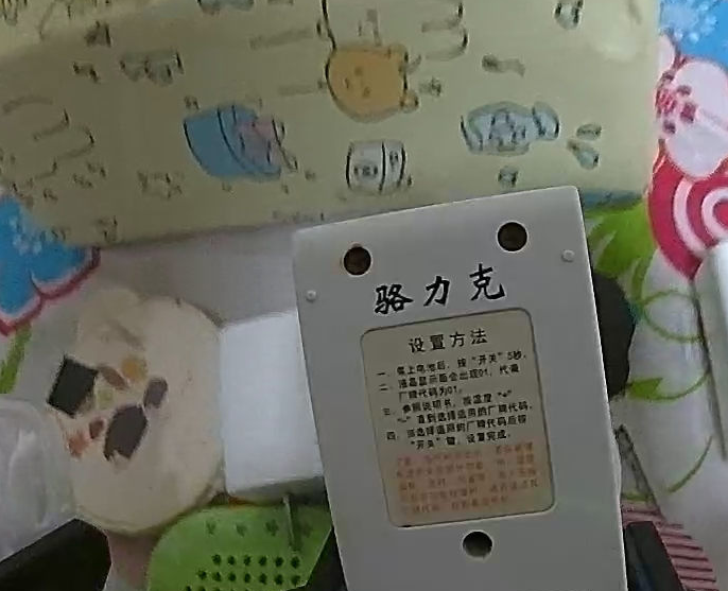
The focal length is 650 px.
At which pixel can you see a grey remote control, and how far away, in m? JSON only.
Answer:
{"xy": [468, 452], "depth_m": 0.092}

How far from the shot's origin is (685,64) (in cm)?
21.3

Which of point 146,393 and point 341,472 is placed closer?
point 341,472

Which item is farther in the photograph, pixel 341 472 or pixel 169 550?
pixel 169 550

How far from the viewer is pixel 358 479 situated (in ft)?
0.32

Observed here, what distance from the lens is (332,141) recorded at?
6.64 inches

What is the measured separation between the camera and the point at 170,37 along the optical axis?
0.14 metres

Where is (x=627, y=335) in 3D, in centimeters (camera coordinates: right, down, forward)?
(7.4, 1.1, 17.3)

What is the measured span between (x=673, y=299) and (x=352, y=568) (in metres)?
0.13

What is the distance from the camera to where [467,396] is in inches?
3.62

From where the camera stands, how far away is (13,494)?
0.12 metres

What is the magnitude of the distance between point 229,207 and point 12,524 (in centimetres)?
11.6

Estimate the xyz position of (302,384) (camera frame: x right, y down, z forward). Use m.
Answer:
(-0.016, 0.023, 0.168)

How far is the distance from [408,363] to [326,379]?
0.042 ft

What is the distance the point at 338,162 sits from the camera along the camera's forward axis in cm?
17.7

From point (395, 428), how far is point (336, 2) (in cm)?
8.7

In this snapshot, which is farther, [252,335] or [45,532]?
[252,335]

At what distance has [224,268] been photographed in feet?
0.72
